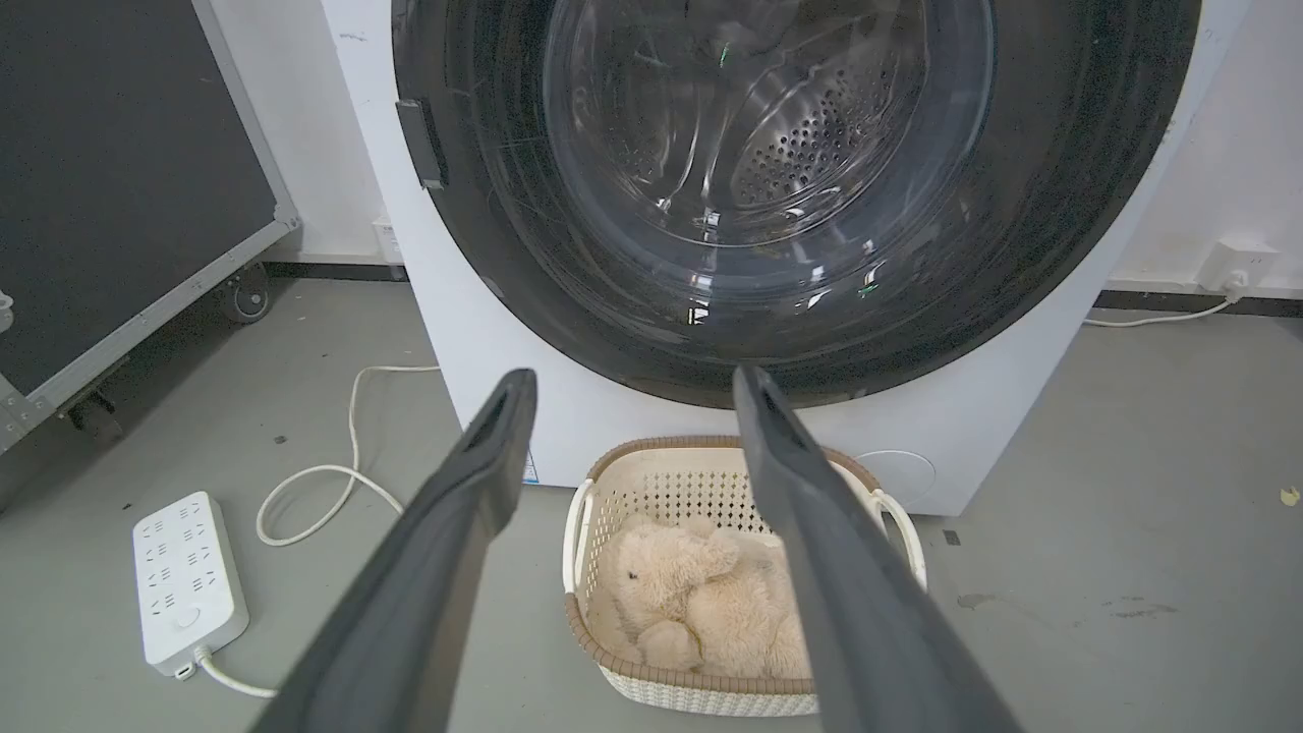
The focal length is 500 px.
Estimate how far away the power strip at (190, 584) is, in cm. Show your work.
Actual span ≈ 11.5 cm
Edge pixels: (138, 598), (236, 573)
Span in the image = √((236 − 138)² + (598 − 573)²) = 101 px
Depth = focal length × actual span / span in the image = 500 × 11.5 / 101 = 56.9 cm
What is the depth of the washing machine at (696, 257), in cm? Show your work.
Actual span ≈ 60.1 cm
Edge pixels: (404, 257), (1117, 257)
Span in the image = 1117 − 404 = 713 px
Depth = focal length × actual span / span in the image = 500 × 60.1 / 713 = 42.1 cm
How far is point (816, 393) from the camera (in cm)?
43.2
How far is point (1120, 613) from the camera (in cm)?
53.2
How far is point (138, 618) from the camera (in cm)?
56.4
